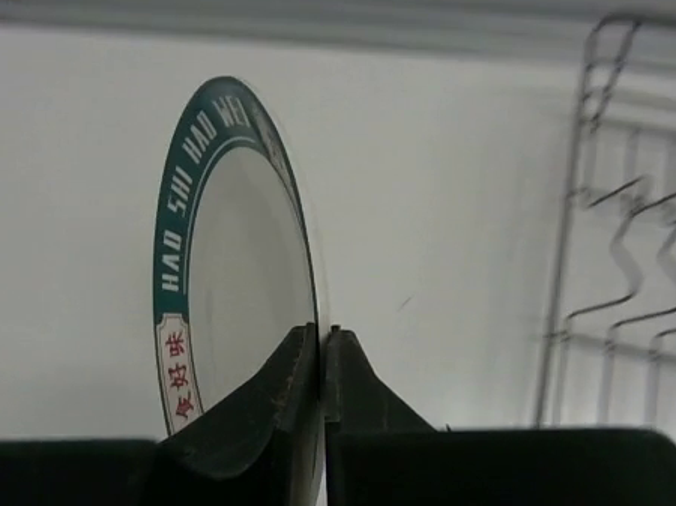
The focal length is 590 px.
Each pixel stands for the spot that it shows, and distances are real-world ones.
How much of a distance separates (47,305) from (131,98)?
0.602 feet

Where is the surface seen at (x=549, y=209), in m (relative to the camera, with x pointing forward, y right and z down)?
(0.442, 0.160, -0.033)

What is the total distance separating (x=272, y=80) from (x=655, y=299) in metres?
0.343

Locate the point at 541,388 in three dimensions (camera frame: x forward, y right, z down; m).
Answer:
(0.405, 0.142, 0.094)

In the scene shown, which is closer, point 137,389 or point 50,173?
point 137,389

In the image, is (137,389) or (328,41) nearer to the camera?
(137,389)

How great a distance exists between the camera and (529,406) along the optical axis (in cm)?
40.1

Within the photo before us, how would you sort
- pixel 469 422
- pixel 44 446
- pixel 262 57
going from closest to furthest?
pixel 44 446, pixel 469 422, pixel 262 57

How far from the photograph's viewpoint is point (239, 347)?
0.171 metres

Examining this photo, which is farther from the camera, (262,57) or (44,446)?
(262,57)

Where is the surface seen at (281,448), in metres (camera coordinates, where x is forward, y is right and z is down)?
(0.078, -0.007, 0.026)

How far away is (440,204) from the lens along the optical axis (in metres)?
0.450

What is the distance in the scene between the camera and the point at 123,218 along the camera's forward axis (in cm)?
46.6

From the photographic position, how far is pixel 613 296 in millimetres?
419

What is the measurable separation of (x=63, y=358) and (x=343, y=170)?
0.828 feet

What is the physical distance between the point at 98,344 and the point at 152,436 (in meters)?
0.080

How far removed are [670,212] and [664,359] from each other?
112 mm

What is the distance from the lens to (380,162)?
46.4 centimetres

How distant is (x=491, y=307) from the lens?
0.424 metres

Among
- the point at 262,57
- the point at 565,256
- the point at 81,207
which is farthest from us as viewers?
the point at 262,57

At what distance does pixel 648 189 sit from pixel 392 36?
9.42 inches

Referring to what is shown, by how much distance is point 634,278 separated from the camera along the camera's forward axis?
422 mm

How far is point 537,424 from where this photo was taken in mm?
397
